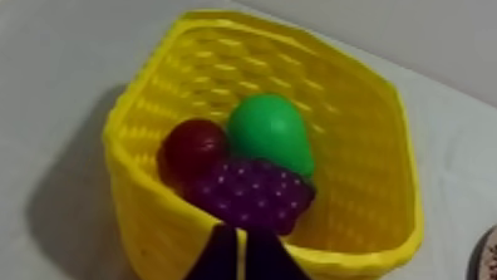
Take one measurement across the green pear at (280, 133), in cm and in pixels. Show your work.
Physical size ≈ 6.7 cm
Edge pixels: (232, 115), (310, 145)
Size in pixels = sqrt((310 - 232)^2 + (145 - 115)^2) = 84 px
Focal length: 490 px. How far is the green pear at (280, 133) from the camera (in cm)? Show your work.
Distance from the camera = focal length * physical size / size in pixels = 490 * 6.7 / 84 = 39.1 cm
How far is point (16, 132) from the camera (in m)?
0.368
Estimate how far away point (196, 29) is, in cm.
37.5
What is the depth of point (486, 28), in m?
0.578
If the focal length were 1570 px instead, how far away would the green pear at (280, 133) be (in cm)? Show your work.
Distance from the camera = focal length * physical size / size in pixels = 1570 * 6.7 / 84 = 125.2 cm
